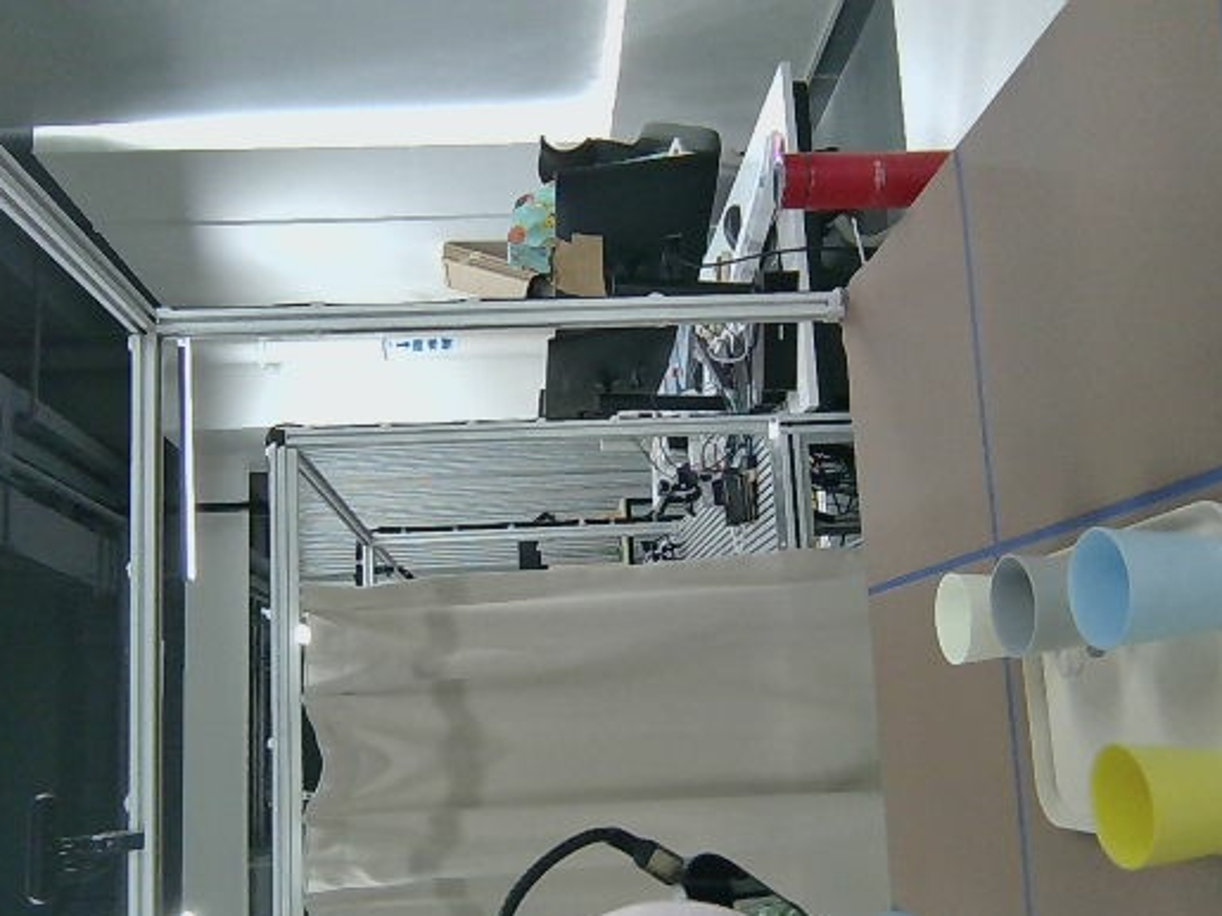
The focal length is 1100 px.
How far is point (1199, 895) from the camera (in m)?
0.737
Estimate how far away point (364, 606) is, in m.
1.987
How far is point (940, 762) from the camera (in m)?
1.195
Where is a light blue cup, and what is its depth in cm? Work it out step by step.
Pixel: (1140, 582)
Edges: (1154, 532), (1154, 639)
Size in pixels = 639 - 532 = 107 px
Real size ~ 6.5 cm
Distance from the camera = focal length * real size / size in pixels = 1100 * 6.5 / 107 = 66.8 cm
